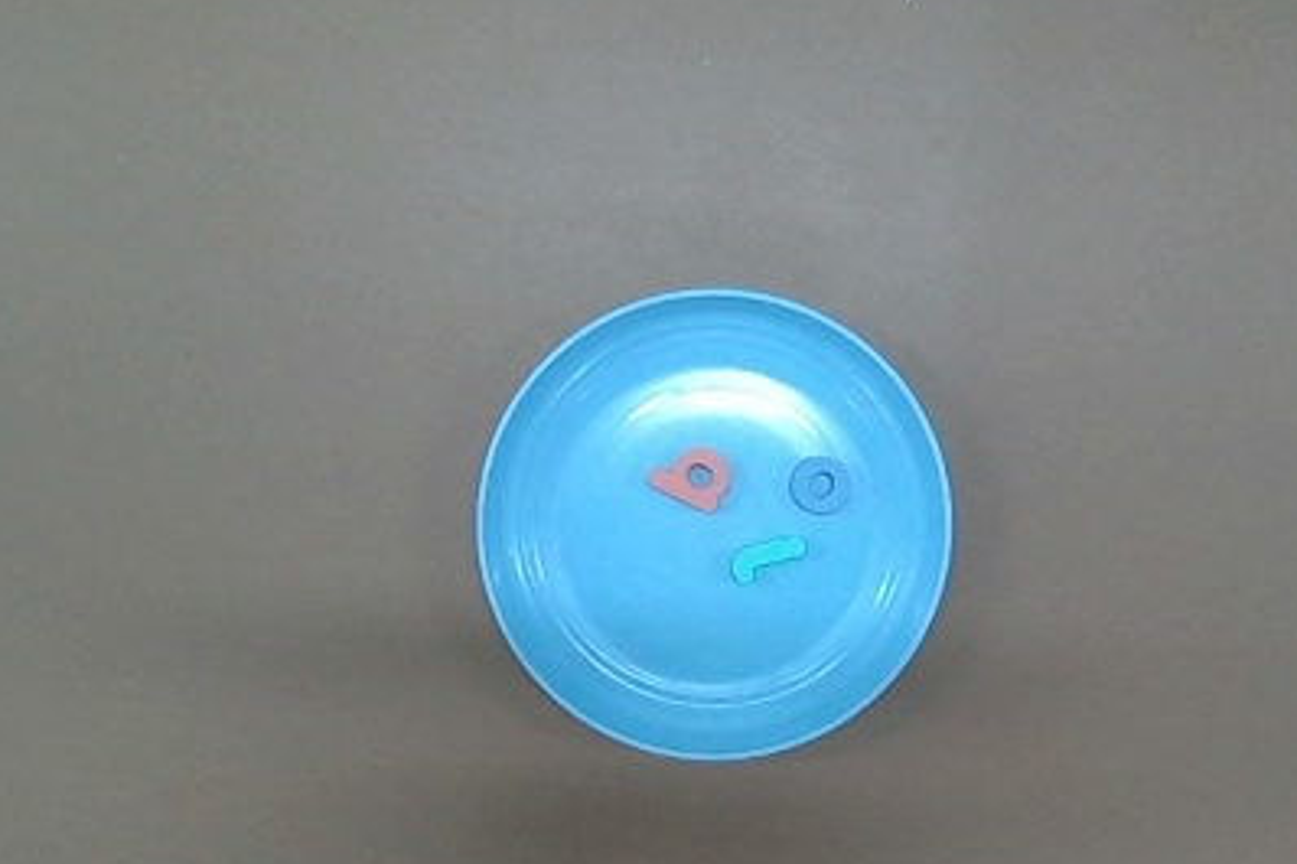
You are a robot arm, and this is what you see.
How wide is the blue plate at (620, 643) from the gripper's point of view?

Approx. 19.8 centimetres.

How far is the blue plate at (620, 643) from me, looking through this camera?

Approx. 54.7 centimetres.

